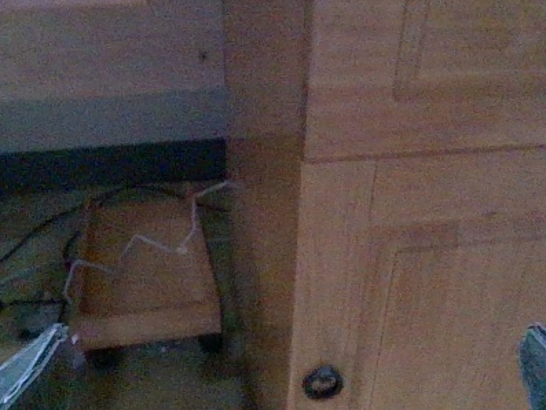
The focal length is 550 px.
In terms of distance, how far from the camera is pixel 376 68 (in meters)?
0.379

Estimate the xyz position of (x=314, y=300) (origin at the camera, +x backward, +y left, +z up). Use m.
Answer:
(-0.485, -0.036, -0.085)

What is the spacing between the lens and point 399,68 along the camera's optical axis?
38.3 cm

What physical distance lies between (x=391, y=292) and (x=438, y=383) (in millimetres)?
147

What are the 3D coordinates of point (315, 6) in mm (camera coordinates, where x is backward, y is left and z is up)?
(-355, -27, 127)

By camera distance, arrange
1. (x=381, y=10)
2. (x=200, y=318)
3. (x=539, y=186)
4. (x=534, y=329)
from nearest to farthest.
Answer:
(x=534, y=329), (x=381, y=10), (x=539, y=186), (x=200, y=318)

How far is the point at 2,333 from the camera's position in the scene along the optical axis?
4.101ft

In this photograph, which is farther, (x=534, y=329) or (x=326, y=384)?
(x=326, y=384)

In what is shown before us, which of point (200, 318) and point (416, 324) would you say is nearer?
point (416, 324)

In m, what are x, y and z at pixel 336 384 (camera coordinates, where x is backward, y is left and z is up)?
(-0.548, -0.063, -0.181)

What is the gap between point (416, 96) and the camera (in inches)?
15.55

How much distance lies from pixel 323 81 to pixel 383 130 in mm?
61

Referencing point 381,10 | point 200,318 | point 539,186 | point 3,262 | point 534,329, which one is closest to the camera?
point 534,329

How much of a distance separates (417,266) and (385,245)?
42 mm

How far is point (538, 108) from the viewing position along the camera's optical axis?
0.420 m

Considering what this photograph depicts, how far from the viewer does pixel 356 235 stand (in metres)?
0.454

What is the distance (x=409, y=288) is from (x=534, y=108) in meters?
0.182

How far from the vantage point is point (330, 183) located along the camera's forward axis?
422mm

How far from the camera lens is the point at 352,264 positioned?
18.51 inches

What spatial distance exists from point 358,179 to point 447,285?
6.07 inches

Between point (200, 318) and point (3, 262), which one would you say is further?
point (3, 262)

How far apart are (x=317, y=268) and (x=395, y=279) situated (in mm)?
76

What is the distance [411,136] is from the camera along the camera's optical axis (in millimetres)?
412
